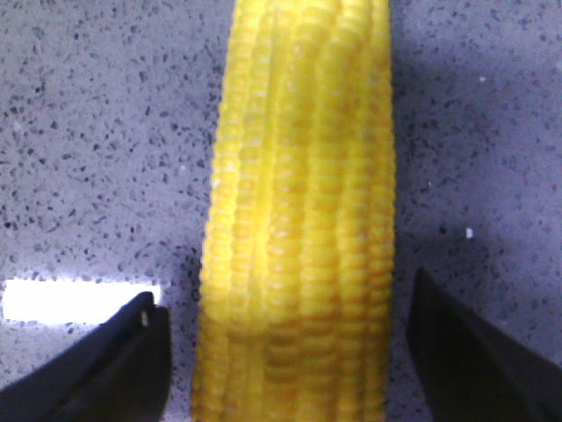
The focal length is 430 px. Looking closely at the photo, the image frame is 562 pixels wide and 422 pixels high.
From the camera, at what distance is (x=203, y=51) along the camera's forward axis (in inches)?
5.69

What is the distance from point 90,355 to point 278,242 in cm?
4.4

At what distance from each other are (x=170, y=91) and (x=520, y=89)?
0.386 ft

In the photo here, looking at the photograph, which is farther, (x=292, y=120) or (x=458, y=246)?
(x=458, y=246)

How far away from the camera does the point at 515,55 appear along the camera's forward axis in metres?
0.15

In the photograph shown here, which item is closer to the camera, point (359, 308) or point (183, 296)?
point (359, 308)

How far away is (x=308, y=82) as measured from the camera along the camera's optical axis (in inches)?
3.96

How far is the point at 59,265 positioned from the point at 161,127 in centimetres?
5.5

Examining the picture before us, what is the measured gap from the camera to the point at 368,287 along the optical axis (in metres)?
0.10

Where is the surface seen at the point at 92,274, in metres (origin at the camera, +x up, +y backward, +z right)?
(-0.024, -0.141, -0.060)

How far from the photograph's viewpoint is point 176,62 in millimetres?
144

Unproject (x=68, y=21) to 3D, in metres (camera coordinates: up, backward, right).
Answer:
(0.059, -0.143, -0.069)

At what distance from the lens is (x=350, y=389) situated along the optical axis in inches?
3.89

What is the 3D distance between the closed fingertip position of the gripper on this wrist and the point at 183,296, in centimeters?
4.2

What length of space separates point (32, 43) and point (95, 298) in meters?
0.09

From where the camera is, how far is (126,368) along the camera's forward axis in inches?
3.55

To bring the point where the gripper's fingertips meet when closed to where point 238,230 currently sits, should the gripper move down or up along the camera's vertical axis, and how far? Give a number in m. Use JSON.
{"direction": "up", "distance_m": 0.025}

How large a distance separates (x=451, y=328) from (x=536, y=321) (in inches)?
2.97

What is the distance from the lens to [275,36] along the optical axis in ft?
0.34

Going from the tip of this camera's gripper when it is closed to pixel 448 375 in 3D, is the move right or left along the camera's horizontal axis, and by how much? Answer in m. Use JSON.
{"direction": "right", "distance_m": 0.033}

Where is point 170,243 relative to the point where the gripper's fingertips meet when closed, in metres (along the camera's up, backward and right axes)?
(0.018, -0.025, -0.038)

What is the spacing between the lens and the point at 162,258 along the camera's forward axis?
0.465 ft

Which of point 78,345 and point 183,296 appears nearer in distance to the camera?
point 78,345

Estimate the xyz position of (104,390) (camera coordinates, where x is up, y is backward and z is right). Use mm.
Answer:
(-35, -80, -32)
